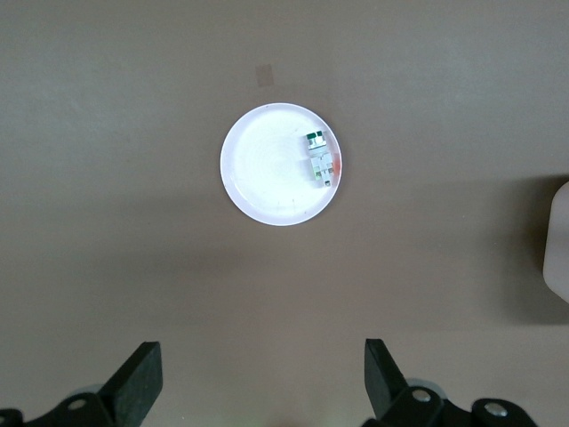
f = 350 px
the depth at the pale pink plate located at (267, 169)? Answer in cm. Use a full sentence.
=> Along the camera's viewing axis, the pale pink plate located at (267, 169) is 53.8 cm out.
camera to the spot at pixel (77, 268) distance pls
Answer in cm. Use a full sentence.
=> The picture puts the spot at pixel (77, 268) at a depth of 59.0 cm.
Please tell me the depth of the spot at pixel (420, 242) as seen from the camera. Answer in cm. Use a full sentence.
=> The picture puts the spot at pixel (420, 242) at a depth of 55.8 cm.
